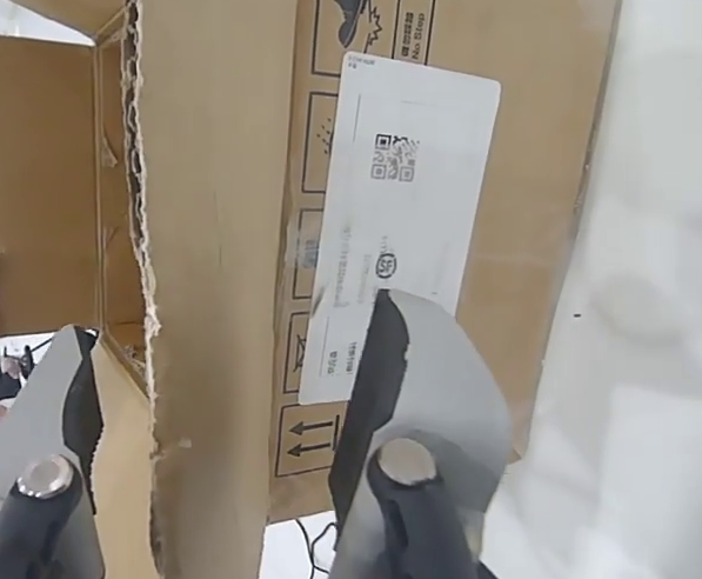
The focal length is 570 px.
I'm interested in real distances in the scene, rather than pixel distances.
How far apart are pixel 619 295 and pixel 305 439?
153 millimetres

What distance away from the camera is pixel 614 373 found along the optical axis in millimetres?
274

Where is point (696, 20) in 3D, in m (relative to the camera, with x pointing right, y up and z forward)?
(0.128, 0.100, 0.241)

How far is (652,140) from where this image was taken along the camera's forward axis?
0.845 ft

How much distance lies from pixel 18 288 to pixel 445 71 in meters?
0.367

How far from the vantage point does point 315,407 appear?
8.96 inches

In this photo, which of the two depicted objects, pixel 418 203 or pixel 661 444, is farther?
pixel 661 444

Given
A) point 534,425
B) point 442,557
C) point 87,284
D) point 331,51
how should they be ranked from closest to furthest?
point 442,557, point 331,51, point 534,425, point 87,284

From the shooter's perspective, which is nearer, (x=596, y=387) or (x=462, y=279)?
(x=462, y=279)

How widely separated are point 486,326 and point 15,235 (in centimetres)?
34.5

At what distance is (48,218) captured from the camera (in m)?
0.410

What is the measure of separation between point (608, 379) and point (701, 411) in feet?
0.131

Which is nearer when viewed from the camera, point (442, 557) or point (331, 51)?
point (442, 557)

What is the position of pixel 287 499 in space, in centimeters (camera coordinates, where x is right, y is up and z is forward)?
(-2.8, -8.9, 23.3)

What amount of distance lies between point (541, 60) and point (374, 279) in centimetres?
11.9

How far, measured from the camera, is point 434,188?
20.0 centimetres

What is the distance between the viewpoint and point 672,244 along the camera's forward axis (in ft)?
0.831

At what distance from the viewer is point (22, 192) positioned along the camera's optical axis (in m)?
0.395

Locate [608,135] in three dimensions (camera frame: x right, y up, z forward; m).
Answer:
(0.109, 0.065, 0.273)

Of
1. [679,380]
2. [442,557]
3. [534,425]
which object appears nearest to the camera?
[442,557]

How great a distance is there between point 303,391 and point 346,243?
6.6 cm

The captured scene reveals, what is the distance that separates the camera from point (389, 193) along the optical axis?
0.190 meters

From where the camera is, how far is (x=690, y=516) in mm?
248
